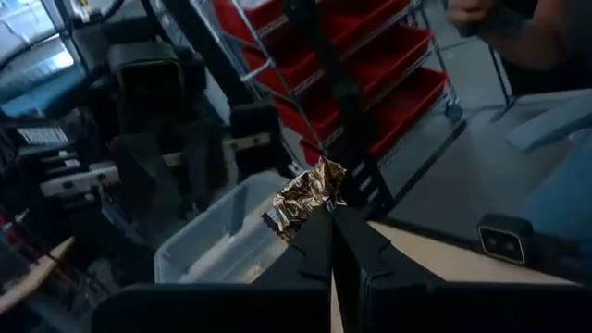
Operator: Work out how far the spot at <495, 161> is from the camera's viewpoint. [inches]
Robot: 70.0 in.
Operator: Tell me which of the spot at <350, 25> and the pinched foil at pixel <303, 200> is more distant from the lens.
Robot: The spot at <350, 25>.
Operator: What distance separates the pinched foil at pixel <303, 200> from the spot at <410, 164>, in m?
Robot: 2.226 m.
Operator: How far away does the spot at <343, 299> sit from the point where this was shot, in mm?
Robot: 84 mm.
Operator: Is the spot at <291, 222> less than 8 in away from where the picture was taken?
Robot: Yes.
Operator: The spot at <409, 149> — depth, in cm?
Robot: 234.7 cm.
